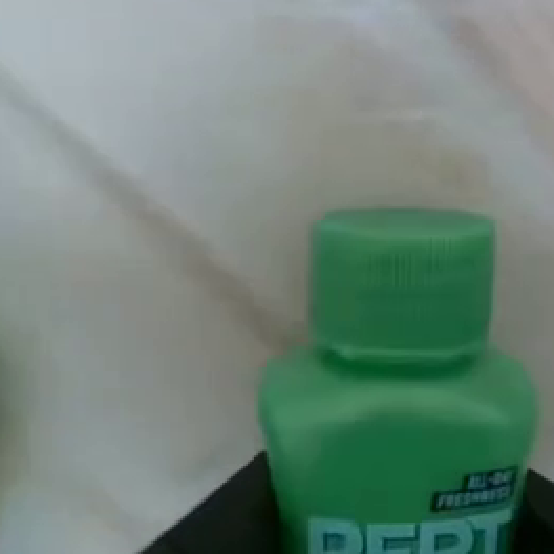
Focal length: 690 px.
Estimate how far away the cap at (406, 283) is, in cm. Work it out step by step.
True span ≈ 2.2 cm
Endpoints: (311, 283), (492, 283)
Span in pixels = 492 − 311 = 181 px
Depth = focal length × true span / span in pixels = 690 × 2.2 / 181 = 8.4 cm
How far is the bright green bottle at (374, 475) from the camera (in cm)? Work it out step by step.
True span ≈ 3.1 cm
Endpoints: (273, 475), (523, 475)
Span in pixels = 523 − 273 = 250 px
Depth = focal length × true span / span in pixels = 690 × 3.1 / 250 = 8.6 cm
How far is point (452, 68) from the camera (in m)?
0.09
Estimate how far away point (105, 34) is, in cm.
8.6
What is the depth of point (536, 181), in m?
0.09
